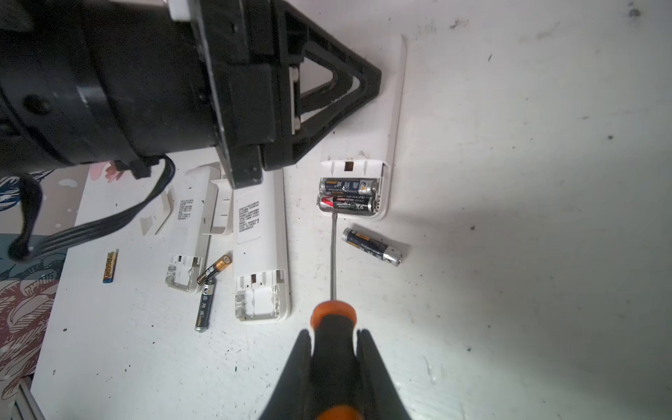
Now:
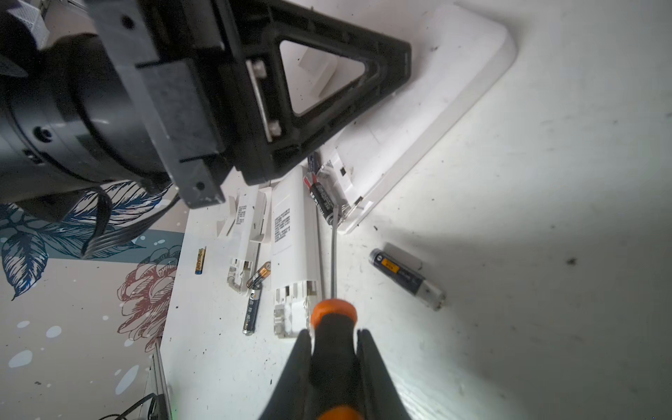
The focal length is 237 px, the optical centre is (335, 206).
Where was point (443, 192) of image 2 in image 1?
[397, 187]
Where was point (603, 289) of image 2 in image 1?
[488, 241]
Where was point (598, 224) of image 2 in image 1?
[485, 205]
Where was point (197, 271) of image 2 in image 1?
[107, 279]
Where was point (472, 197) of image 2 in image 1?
[417, 190]
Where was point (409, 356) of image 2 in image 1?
[375, 308]
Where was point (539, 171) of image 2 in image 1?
[456, 174]
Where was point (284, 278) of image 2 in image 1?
[250, 267]
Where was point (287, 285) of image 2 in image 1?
[253, 273]
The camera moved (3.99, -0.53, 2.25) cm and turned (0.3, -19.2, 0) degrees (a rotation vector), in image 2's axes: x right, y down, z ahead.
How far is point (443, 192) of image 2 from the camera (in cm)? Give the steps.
In image 1: (397, 187)
Lens distortion: small
Without the rotation = (397, 187) rotated by (-0.3, 19.2, 0) degrees = (494, 185)
Disparity in x = 494 - 443 = 51 px
Pixels from centre = 494 - 335 = 159 px
Depth = (focal length * move right - pixels from centre * move ahead) / disparity = (237 * 3.99 - 159 * 2.25) / 51 = (945.63 - 357.75) / 51 = 587.88 / 51 = 11.5 cm
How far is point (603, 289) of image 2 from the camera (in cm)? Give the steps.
In image 1: (488, 241)
Lens distortion: small
Without the rotation = (488, 241) rotated by (-0.3, 19.2, 0) degrees = (639, 255)
Disparity in x = 639 - 603 = 36 px
Pixels from centre = 639 - 335 = 304 px
Depth = (focal length * move right - pixels from centre * move ahead) / disparity = (237 * 3.99 - 304 * 2.25) / 36 = (945.63 - 684) / 36 = 261.63 / 36 = 7.3 cm
